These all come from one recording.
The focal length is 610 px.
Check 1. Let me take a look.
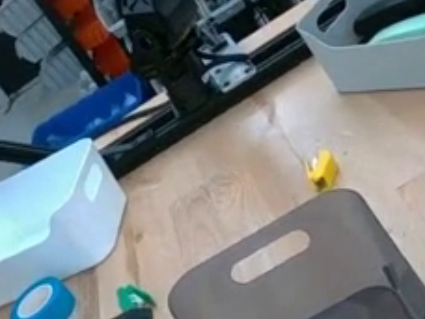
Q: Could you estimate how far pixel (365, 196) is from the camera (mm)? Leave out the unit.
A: 489
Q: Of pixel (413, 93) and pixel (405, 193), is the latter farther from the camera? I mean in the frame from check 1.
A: no
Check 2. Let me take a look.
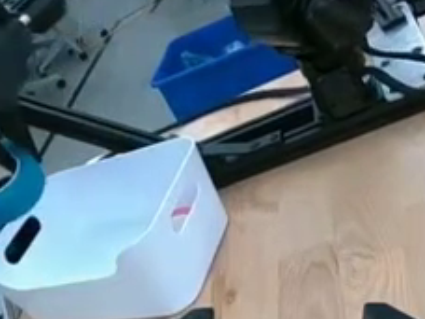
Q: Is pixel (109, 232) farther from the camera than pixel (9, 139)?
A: yes
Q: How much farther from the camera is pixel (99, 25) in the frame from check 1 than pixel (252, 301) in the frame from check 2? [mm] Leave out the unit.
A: 2233
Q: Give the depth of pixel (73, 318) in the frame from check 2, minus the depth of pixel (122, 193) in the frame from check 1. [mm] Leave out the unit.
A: -188
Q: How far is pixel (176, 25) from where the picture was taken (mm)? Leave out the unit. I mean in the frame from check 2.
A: 3884
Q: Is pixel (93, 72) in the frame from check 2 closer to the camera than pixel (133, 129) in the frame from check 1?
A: no
